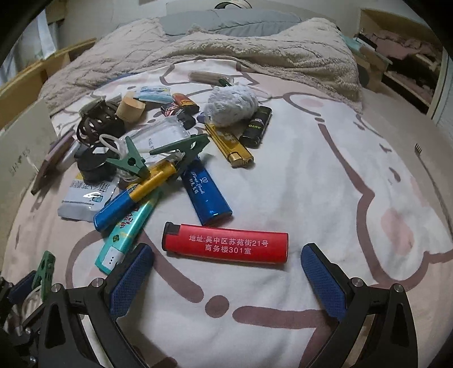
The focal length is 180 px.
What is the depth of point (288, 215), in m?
0.115
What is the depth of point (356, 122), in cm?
20.3
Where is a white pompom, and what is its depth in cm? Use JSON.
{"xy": [228, 105], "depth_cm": 15.2}
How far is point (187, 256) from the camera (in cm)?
10.1
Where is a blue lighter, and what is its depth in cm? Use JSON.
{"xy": [211, 207], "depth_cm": 11.4}
